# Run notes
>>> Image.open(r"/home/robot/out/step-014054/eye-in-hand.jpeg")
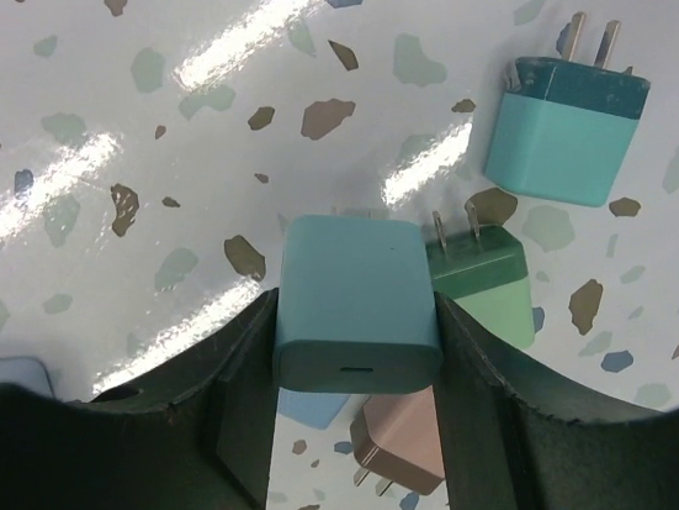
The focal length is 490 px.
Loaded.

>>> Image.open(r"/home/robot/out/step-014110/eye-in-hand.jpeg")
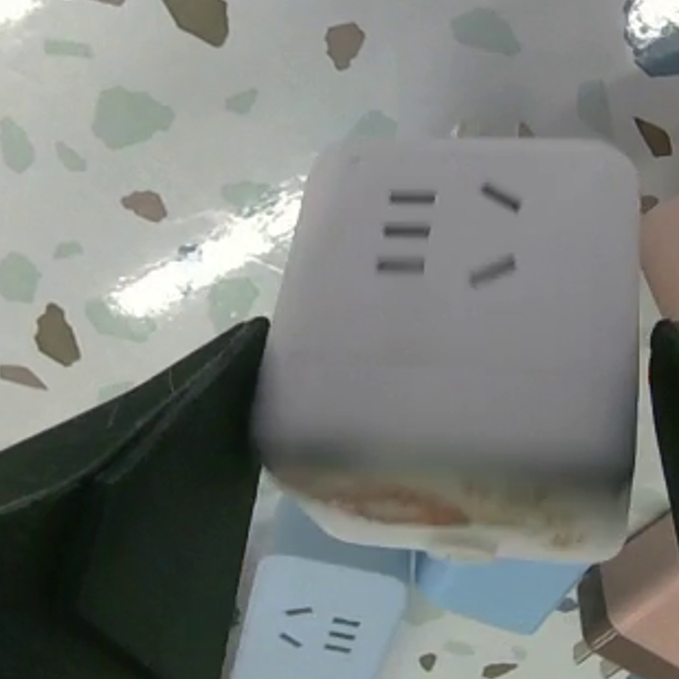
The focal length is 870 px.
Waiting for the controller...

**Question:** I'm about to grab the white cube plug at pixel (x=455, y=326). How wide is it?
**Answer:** 5.5 centimeters.

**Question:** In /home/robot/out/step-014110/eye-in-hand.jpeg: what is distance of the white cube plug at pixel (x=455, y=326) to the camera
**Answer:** 12.9 centimeters.

